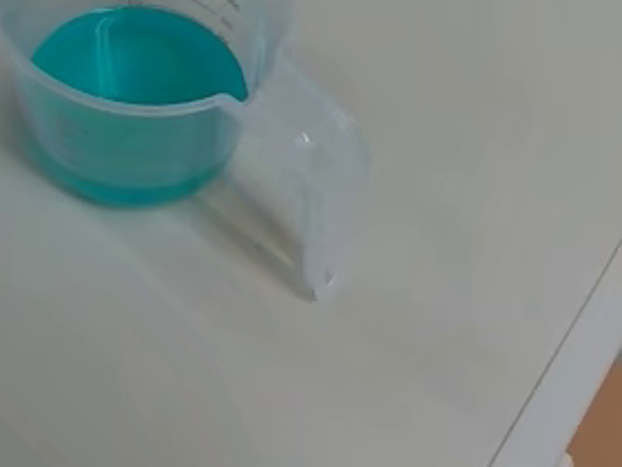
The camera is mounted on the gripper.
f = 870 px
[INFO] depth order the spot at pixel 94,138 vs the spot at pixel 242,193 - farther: The spot at pixel 242,193.
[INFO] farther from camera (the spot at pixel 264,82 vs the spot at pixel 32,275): The spot at pixel 32,275.
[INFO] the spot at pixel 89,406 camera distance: 30.6 cm.
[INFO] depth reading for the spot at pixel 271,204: 34.7 cm.
